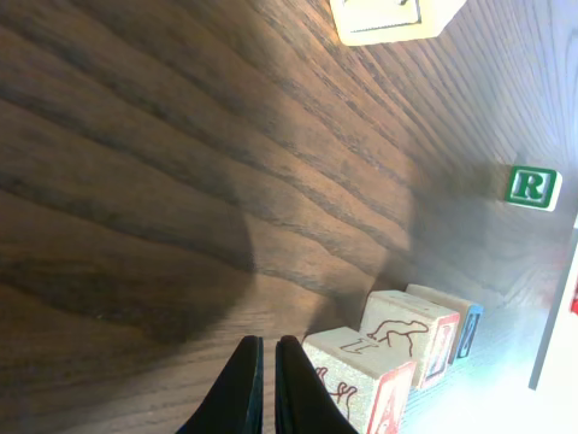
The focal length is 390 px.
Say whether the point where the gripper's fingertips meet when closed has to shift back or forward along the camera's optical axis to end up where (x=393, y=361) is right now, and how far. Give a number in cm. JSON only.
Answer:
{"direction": "forward", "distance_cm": 3.6}

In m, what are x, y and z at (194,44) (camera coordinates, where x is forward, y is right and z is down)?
(0.082, -0.020, -0.037)

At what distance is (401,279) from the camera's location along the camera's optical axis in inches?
7.67

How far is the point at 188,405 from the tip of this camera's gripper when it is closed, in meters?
0.03

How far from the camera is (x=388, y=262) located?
0.588 ft

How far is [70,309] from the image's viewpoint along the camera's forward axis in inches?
2.88

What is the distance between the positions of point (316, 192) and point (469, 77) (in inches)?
5.15

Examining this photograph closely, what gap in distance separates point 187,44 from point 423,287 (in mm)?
165

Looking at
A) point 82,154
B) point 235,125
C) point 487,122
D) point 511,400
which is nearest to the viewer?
point 82,154

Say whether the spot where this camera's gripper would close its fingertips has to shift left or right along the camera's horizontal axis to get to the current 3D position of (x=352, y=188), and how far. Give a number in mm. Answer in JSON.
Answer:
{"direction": "right", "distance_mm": 29}

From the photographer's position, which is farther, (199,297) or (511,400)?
(511,400)

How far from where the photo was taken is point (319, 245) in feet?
0.44

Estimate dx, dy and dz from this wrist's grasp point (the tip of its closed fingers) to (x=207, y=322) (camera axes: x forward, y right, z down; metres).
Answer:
(0.007, -0.015, -0.006)

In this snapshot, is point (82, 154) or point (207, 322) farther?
point (207, 322)

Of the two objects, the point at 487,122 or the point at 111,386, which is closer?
the point at 111,386

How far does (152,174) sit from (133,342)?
3.8 cm

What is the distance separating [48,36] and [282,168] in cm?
6.4

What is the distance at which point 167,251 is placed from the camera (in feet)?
0.29

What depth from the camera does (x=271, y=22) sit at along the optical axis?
0.317ft

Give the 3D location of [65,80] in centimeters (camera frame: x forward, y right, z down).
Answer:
(6.4, -3.8, -2.3)

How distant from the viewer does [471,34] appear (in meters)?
0.19

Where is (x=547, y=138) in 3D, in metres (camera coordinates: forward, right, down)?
(0.396, 0.253, -0.078)

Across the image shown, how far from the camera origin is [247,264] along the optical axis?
10.9 cm

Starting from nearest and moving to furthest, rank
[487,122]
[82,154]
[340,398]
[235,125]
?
[82,154], [235,125], [340,398], [487,122]

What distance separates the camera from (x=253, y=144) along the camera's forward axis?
0.331 ft

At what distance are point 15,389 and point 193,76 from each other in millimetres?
70

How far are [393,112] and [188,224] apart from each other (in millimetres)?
98
